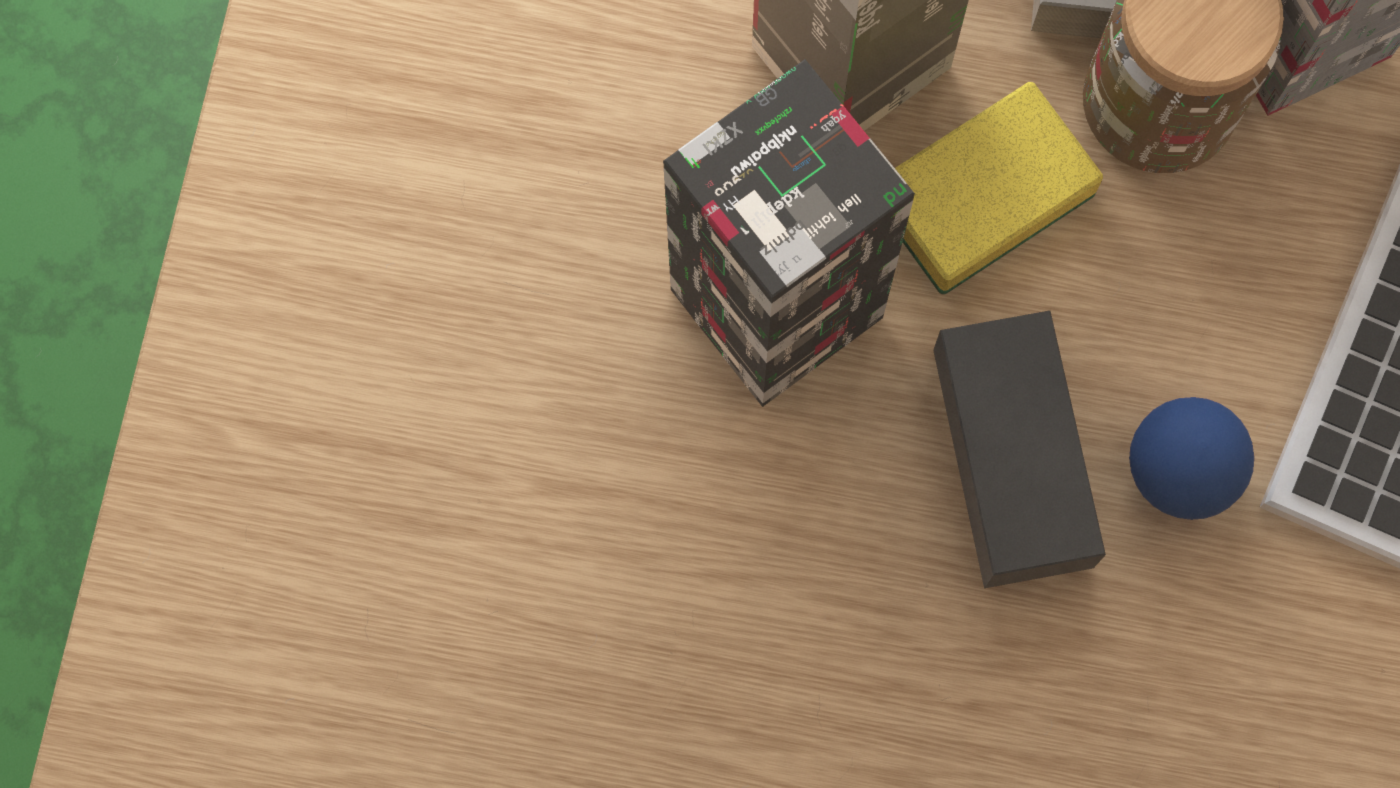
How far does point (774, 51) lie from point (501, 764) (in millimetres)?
363

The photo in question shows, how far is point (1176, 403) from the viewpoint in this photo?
1.114m

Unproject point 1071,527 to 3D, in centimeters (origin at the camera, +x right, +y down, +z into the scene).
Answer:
(16.9, 6.1, 110.6)

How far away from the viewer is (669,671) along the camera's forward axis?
1.129 metres

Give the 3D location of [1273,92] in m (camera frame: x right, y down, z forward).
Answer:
(0.276, -0.145, 1.171)

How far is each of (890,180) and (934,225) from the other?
0.170 metres

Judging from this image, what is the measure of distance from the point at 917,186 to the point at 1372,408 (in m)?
0.237

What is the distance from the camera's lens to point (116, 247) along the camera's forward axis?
6.098ft

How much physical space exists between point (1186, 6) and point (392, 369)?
406 mm

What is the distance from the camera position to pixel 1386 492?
113.3cm

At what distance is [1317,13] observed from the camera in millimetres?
1082

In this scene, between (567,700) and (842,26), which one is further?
(567,700)

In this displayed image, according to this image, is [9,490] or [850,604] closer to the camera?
[850,604]

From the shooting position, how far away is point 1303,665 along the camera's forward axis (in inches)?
44.43

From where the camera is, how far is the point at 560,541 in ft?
3.753

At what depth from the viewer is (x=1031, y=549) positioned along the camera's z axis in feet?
3.620

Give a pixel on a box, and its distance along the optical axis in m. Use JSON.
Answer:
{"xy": [784, 231], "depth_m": 0.980}
